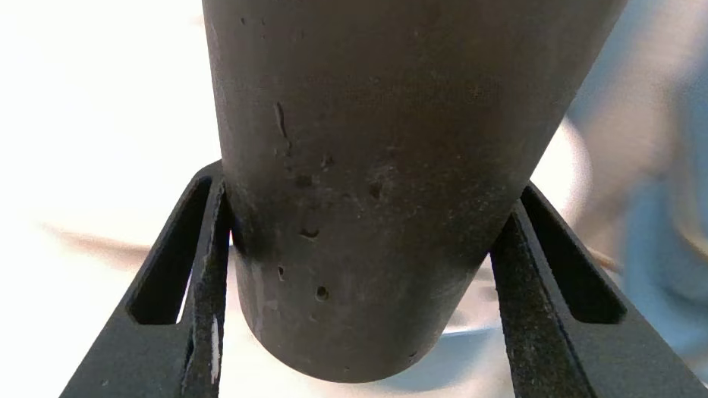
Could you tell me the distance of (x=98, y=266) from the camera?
0.27m

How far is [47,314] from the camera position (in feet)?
0.80

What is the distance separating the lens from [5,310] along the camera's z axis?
9.47 inches

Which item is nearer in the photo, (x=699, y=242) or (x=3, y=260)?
(x=3, y=260)

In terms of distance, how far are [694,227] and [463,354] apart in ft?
1.89

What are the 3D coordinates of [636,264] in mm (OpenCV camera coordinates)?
(464, 109, 860)

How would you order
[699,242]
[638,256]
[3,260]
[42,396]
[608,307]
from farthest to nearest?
1. [638,256]
2. [699,242]
3. [3,260]
4. [42,396]
5. [608,307]

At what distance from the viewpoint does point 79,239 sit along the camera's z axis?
0.927 ft

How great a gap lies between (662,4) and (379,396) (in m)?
1.10

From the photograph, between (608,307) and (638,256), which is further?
(638,256)

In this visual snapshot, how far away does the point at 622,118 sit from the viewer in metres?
1.19

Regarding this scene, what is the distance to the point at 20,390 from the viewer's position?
21.4 centimetres

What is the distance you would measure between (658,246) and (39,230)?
844 millimetres

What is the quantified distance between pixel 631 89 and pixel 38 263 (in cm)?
122.0

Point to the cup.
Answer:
[384,108]

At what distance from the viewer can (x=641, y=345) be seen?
0.09 m

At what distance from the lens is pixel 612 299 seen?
0.315 feet

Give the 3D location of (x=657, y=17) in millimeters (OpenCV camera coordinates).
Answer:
(609, -366, 1048)
